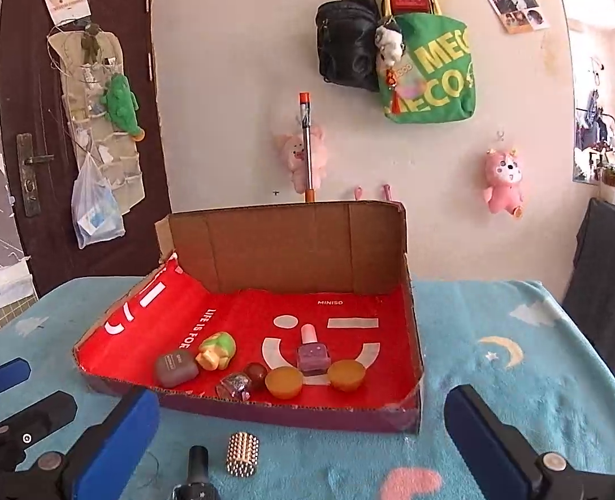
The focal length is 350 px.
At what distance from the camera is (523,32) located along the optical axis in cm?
92.6

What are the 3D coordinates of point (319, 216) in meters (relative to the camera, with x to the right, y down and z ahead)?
(0.017, -0.046, 0.475)

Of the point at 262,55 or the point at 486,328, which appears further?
the point at 262,55

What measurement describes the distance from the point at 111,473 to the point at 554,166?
1.479m

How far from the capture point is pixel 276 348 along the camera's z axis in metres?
0.390

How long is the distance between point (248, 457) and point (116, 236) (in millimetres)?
1100

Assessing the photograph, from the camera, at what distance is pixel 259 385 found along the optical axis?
0.318m

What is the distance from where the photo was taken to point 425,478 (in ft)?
0.699

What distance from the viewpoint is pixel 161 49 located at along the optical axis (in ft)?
4.255

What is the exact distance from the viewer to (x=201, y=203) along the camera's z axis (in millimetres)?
1521

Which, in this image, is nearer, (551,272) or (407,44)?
(407,44)

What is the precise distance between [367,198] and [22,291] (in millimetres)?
1227

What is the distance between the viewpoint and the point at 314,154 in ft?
4.031

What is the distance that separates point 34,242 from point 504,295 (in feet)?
3.974

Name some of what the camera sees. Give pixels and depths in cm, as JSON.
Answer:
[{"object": "box", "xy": [300, 414], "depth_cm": 25.9}, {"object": "pink heart", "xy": [410, 487], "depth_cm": 20.7}]

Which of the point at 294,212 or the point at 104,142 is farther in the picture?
the point at 104,142

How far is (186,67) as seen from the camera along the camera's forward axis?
4.289ft

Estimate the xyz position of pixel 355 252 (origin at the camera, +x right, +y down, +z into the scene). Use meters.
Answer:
(0.067, 0.003, 0.481)
